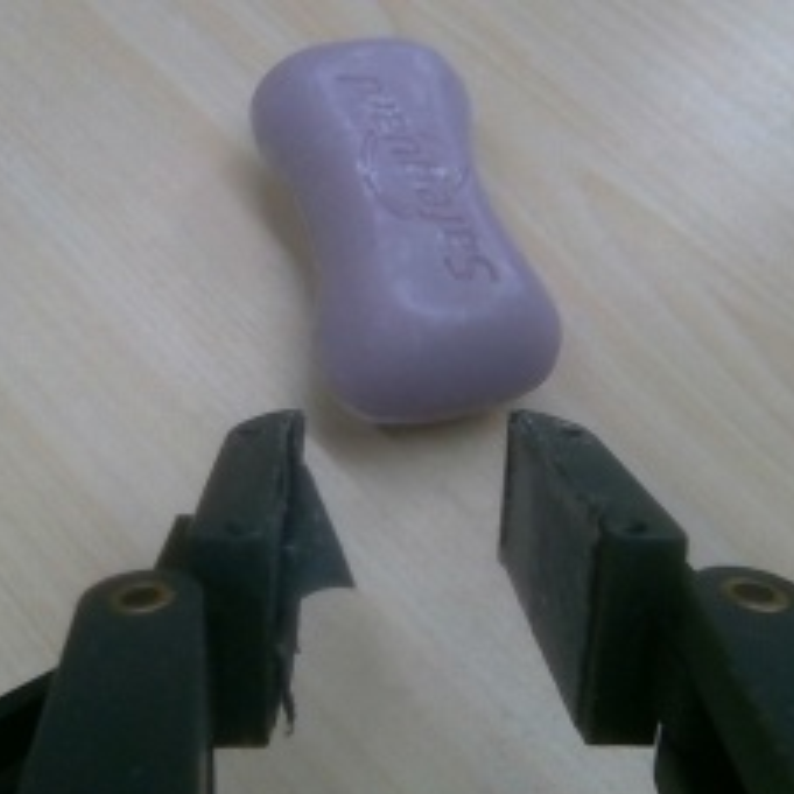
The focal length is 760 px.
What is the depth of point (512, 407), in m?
0.177
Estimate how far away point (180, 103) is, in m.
0.197
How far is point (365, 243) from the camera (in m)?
0.153
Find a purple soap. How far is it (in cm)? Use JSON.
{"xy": [442, 334], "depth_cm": 14.7}
